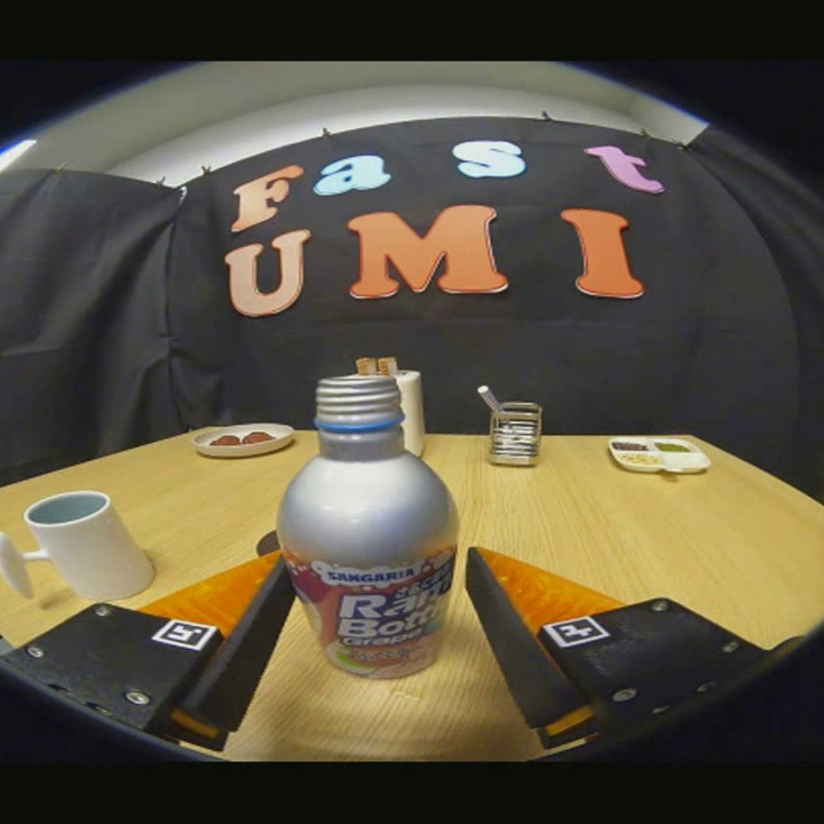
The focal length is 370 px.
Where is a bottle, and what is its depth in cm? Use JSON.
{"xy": [366, 529], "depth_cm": 11.7}
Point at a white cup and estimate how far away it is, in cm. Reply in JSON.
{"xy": [85, 546], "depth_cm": 21.0}
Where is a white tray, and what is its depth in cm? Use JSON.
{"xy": [660, 454], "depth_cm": 49.6}
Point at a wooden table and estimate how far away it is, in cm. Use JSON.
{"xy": [658, 539], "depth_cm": 27.4}
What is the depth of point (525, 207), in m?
0.685
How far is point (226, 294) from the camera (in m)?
1.037
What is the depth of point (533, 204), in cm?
67.5
